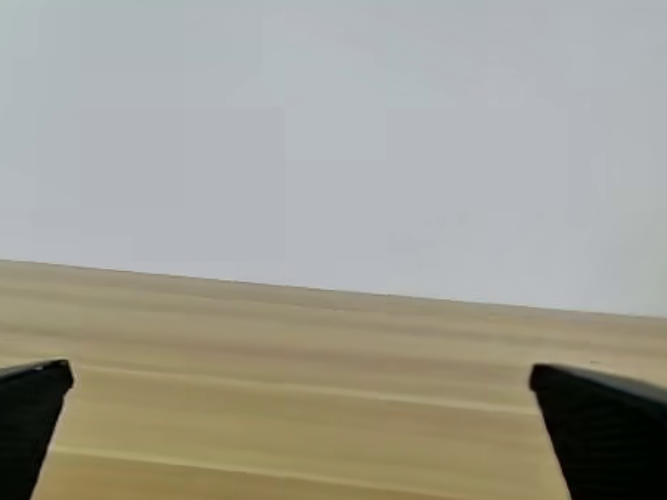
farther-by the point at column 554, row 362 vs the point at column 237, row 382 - 10.5cm.
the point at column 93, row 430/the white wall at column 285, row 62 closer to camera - The point at column 93, row 430.
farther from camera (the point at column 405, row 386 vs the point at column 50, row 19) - The point at column 50, row 19.
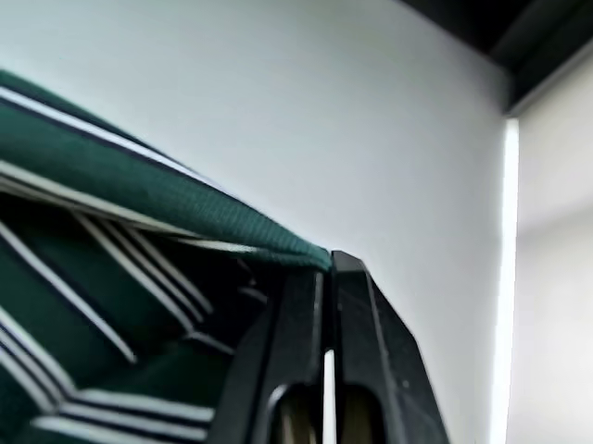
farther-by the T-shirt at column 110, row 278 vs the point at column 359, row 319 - 3.7cm.
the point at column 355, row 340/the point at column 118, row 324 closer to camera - The point at column 355, row 340.
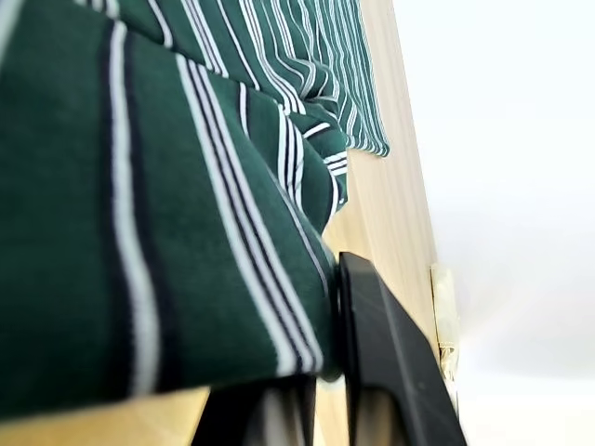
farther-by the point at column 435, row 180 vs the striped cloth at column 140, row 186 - 55.2cm.
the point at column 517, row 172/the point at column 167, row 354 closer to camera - The point at column 167, row 354.
